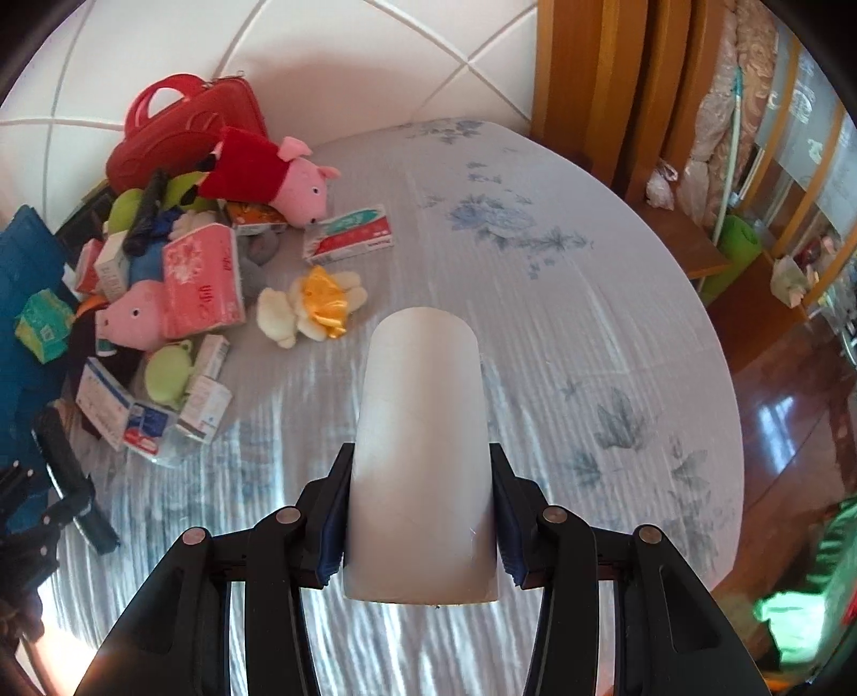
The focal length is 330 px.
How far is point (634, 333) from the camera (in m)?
0.295
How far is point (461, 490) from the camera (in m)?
0.087
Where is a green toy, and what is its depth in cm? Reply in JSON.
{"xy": [171, 365], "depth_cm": 28.2}
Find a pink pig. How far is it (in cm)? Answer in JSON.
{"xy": [251, 170], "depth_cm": 31.3}
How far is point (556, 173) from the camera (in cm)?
44.1
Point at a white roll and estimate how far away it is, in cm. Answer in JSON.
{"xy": [421, 542], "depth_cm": 7.6}
